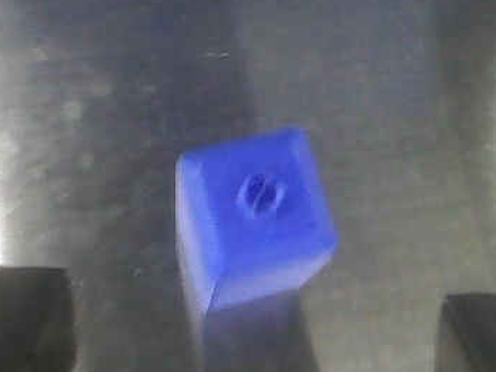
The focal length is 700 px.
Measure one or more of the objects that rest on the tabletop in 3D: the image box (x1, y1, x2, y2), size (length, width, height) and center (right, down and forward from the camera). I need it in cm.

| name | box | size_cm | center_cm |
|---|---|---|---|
| blue plastic cube | [177, 128, 338, 312] | [4.7, 4.6, 7.2] | [-0.1, 1.7, 26.1] |

